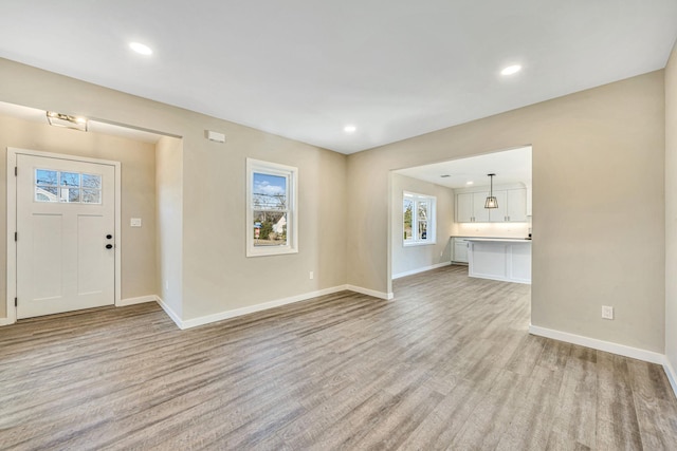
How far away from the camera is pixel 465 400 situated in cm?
195

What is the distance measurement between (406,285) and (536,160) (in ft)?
11.3

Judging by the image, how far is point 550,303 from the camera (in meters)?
2.99

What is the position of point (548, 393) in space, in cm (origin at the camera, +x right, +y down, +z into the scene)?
(158, 127, 204)

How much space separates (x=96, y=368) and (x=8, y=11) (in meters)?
2.73

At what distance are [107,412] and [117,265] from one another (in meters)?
3.05

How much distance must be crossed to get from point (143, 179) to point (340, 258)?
140 inches

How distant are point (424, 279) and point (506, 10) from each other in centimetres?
544

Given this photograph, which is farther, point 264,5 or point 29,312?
point 29,312

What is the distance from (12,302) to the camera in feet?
11.2

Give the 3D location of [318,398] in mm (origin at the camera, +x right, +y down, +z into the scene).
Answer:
(-143, 1269, 1980)

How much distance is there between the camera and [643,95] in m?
2.48

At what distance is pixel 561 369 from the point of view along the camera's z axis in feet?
7.79

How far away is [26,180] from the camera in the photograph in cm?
353

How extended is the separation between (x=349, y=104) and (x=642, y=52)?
8.14 feet

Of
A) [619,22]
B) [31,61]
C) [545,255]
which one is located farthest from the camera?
[545,255]

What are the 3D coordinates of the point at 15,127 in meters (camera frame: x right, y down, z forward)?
(-4.13, -1.26, 3.46)

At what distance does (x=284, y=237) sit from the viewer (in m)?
4.43

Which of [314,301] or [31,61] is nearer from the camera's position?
[31,61]

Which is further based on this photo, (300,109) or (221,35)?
(300,109)

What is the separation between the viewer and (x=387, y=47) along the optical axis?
210 cm

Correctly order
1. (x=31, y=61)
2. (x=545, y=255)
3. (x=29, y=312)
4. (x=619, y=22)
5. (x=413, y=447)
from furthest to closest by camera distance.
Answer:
(x=29, y=312), (x=545, y=255), (x=31, y=61), (x=619, y=22), (x=413, y=447)

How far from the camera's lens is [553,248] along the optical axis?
2951mm
